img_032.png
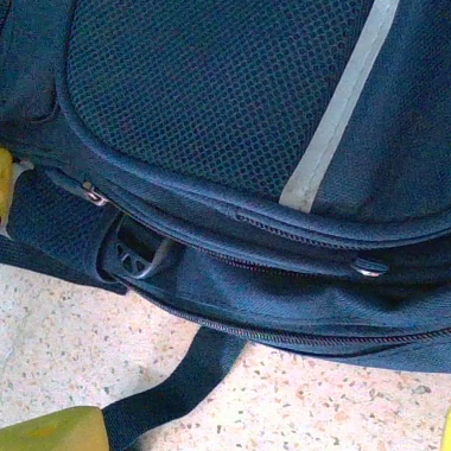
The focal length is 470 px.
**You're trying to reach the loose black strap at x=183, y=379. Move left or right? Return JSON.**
{"answer": "left"}

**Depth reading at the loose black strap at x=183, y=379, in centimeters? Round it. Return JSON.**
{"answer_cm": 23}

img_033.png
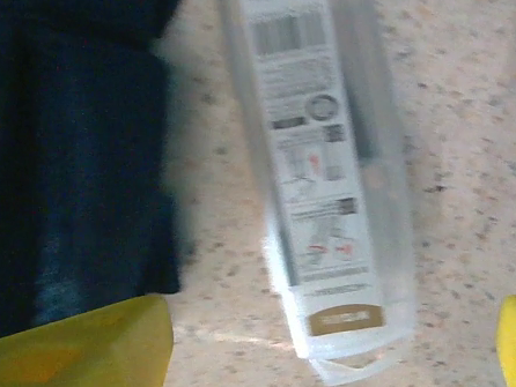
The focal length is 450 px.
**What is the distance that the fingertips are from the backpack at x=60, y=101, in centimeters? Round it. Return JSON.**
{"answer_cm": 9}

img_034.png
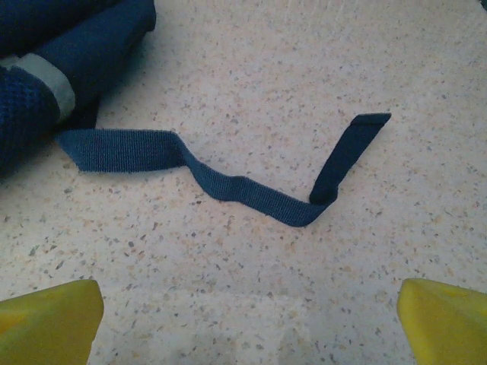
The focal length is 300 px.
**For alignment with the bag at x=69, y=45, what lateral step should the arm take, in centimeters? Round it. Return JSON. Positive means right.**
{"right_cm": -10}

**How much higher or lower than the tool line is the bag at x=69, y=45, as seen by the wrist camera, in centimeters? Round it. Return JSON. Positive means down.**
{"down_cm": -7}

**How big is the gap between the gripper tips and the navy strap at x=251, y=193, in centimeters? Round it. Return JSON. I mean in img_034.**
{"answer_cm": 8}

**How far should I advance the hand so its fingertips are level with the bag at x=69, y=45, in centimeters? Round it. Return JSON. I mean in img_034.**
{"answer_cm": 11}

